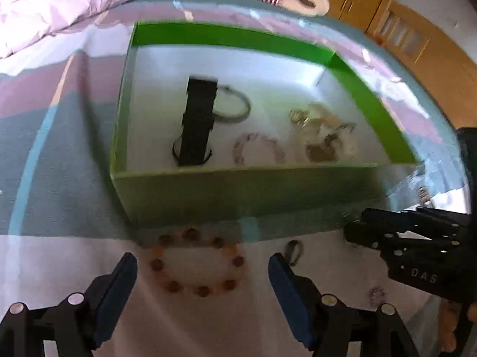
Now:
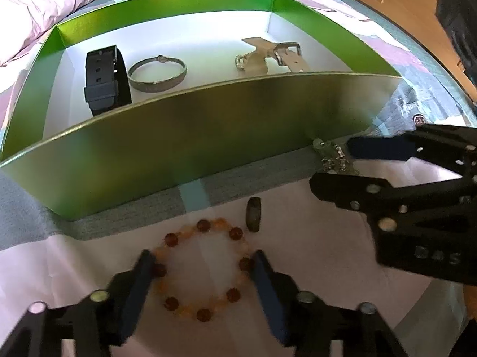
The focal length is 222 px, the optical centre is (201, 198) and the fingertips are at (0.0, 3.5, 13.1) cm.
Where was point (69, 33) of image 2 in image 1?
[144, 35]
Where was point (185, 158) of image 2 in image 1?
[248, 201]
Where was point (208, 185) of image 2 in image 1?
[262, 223]
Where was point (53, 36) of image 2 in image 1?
[133, 37]
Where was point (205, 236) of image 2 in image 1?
[254, 263]
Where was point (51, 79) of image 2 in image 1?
[131, 82]
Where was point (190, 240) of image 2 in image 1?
[243, 264]
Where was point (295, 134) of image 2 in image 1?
[333, 195]
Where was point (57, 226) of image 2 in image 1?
[127, 232]
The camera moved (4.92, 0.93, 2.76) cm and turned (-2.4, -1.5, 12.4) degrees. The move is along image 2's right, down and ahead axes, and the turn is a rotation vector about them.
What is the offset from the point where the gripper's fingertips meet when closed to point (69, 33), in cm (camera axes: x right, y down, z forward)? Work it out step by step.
In image 1: (144, 35)
Lens distortion: too large to triangulate
Estimated depth ≈ 15.7 cm
Right of the camera ≈ -14.4 cm
Down from the camera ≈ -17.9 cm
Offset = (right, down, depth) - fingertips = (-14.4, -17.9, 15.7) - (0.0, 3.5, 13.1) = (-14.4, -21.4, 2.6) cm
Would the fingertips close on that exact spot? no
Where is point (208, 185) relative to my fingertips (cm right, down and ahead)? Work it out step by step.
In image 1: (262, 223)
Lens distortion: small
Corrected for the turn = (262, 223) rotated by (2.4, 1.5, -12.4) degrees = (271, 199)
Disparity in x = 271 - 208 = 63 px
Pixels from centre = 271 - 201 = 70 px
Depth = (focal length × move right - pixels from centre × move ahead) / disparity = (222 × 4.92 - 70 × 2.76) / 63 = (1092.24 - 193.2) / 63 = 899.04 / 63 = 14.3 cm
Right of the camera = (x - centre x) × depth / focal length = (208 - 201) × 14.3 / 222 = 0.5 cm
Down from the camera = (y - centre y) × depth / focal length = (185 - 198) × 14.3 / 222 = -0.8 cm
Offset = (right, down, depth) - fingertips = (0.5, -0.8, 14.3) - (0.0, 3.5, 13.1) = (0.5, -4.3, 1.2) cm
Would the fingertips close on that exact spot? no
